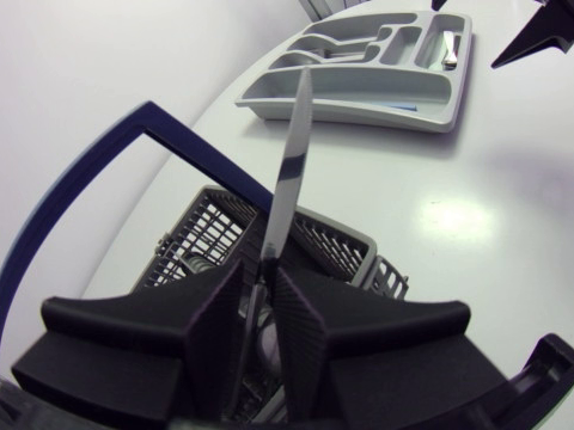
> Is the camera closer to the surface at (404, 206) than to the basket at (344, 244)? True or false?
false
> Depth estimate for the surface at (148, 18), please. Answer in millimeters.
510 mm from the camera.
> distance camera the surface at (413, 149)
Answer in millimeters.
Roughly 264 mm from the viewpoint.
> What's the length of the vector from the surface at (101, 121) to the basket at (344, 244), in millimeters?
The distance is about 632 mm.
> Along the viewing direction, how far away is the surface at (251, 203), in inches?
5.7 in.
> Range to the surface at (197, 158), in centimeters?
The depth is 11.3 cm.
